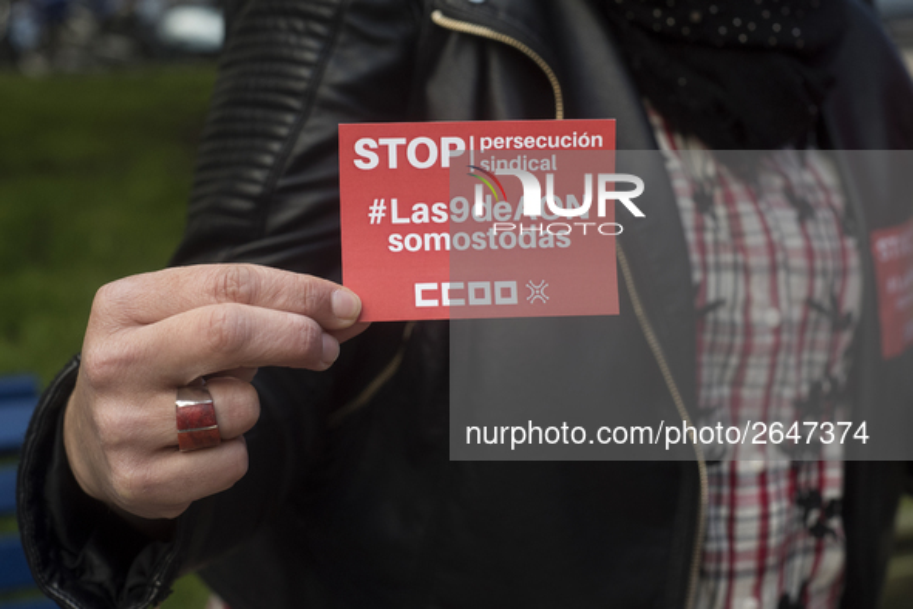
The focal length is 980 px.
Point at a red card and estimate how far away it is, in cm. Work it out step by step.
Position in the image: (479, 217)
Endpoints: (343, 217), (621, 229)
Apparent span = √((621 − 343)² + (229 − 217)²) = 278 px
Real span ≈ 10.2 cm
Depth = focal length × real span ÷ apparent span = 980 × 10.2 ÷ 278 = 36.0 cm
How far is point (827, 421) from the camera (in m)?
0.462
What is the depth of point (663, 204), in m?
0.416
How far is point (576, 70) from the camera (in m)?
0.431
